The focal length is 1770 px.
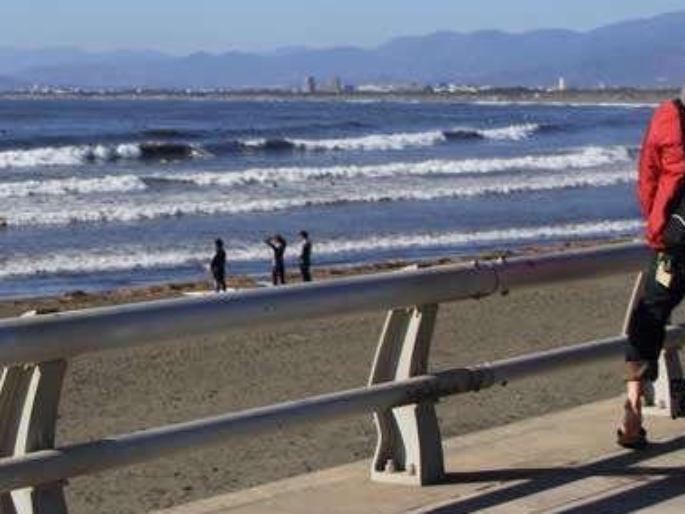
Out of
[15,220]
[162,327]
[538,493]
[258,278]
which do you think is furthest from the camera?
[15,220]

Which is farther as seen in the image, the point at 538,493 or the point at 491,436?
the point at 491,436

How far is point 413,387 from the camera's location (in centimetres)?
665

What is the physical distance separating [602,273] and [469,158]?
2747 inches

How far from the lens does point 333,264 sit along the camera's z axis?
110 feet

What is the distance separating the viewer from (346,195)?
2078 inches

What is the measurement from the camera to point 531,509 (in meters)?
6.32

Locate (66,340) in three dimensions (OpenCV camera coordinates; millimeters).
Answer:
(-807, 244, 5170)

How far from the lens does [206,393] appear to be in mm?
14004

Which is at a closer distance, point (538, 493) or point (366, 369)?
point (538, 493)

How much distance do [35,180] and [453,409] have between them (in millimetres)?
48887

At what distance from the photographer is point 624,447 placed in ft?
24.7

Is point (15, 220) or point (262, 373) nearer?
point (262, 373)

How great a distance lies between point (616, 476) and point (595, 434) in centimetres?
97

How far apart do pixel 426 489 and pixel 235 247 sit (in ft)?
97.2

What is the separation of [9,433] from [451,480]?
216 cm

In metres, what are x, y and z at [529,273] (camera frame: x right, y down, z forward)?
(0.76, 0.06, 7.22)

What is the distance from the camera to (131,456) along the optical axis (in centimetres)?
546

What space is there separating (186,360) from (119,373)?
3.94 ft

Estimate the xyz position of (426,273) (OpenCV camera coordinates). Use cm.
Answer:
(31, 6, 667)

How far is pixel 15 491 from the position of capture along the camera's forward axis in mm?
5202

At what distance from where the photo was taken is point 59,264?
3310 centimetres

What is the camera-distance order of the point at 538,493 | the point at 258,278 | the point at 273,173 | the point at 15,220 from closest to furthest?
the point at 538,493 → the point at 258,278 → the point at 15,220 → the point at 273,173
